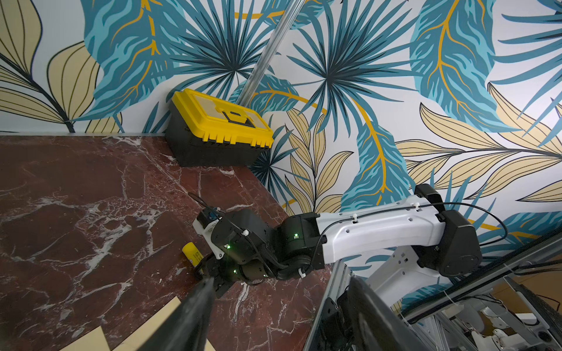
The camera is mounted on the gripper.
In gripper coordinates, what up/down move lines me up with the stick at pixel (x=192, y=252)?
Down: 256 millimetres.
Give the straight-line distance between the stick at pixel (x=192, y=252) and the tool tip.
Approx. 412 millimetres.
